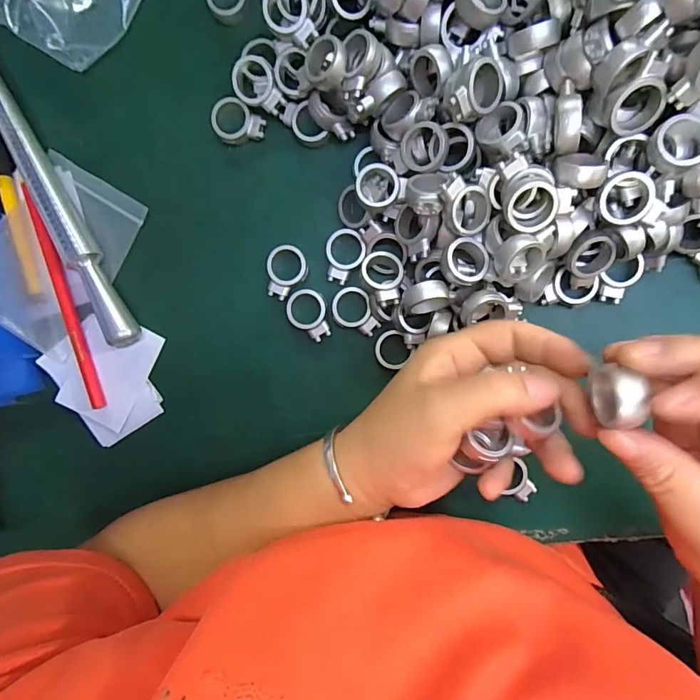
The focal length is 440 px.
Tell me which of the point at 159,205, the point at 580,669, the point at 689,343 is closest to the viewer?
the point at 689,343

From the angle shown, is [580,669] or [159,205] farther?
[159,205]

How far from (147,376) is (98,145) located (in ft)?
0.52

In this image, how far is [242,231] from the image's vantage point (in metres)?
0.30

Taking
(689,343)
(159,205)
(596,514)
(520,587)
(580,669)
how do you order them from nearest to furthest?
(689,343) < (580,669) < (520,587) < (596,514) < (159,205)

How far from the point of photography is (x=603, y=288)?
26.3cm

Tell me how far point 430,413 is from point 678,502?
0.10m

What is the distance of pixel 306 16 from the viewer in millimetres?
259

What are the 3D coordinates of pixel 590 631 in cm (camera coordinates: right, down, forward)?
(11.0, 12.8, 19.1)

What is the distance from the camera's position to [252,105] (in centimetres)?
28.4

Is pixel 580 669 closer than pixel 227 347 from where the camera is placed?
Yes

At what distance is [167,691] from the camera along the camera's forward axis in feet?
0.40

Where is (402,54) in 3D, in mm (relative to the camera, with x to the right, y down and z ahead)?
(31, -170, 260)

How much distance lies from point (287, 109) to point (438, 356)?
0.19 metres

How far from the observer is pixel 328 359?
289 millimetres

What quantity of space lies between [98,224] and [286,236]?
13.6 cm

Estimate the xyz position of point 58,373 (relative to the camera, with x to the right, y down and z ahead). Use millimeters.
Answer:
(-203, 17, 311)

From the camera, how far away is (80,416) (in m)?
0.31

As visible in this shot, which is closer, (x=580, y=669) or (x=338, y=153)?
(x=580, y=669)

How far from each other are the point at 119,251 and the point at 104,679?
26.7cm

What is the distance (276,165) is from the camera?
29.4 cm

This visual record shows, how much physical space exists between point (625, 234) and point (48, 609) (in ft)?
1.07

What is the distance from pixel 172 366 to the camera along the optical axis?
1.028 feet
